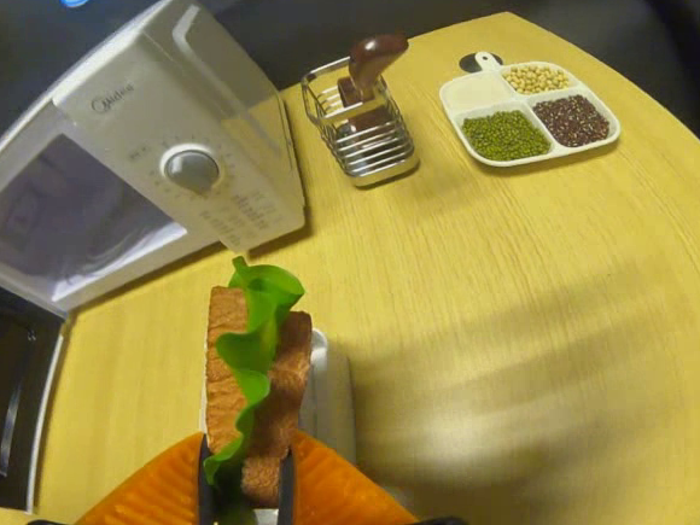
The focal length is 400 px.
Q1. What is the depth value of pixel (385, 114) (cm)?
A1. About 30.1 cm from the camera.

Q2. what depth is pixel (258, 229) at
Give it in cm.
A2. 34.3 cm or so.

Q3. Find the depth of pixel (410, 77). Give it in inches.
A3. Somewhere near 18.0 in.

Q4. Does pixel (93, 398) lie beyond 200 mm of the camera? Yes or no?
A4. yes

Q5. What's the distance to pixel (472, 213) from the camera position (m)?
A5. Close to 0.311 m.

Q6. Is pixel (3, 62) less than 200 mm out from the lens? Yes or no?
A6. no

